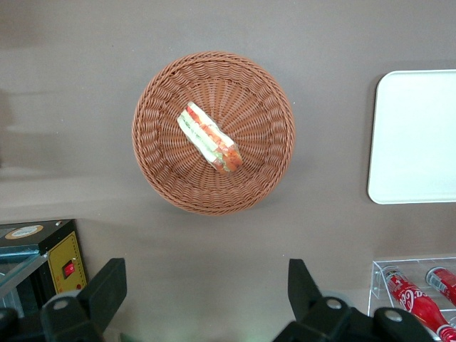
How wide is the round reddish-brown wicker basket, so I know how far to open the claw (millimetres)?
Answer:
About 287 mm.
